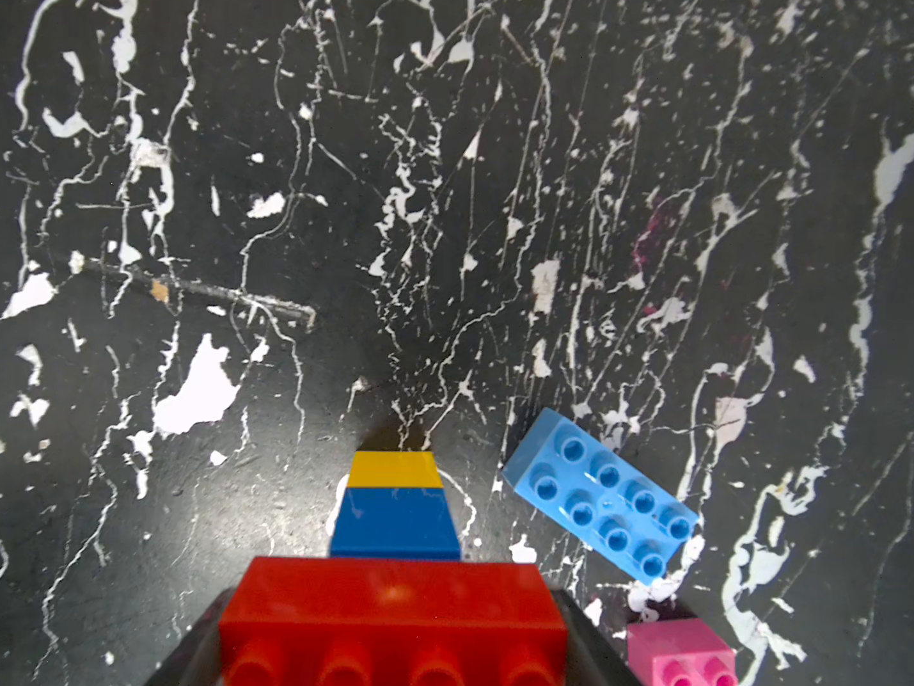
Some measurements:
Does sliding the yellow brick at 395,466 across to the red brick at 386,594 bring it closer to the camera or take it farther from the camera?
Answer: closer
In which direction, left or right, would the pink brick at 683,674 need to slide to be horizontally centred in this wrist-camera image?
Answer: left
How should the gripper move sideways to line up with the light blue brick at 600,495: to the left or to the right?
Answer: right
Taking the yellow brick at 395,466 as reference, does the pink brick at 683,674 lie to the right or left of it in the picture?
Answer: right
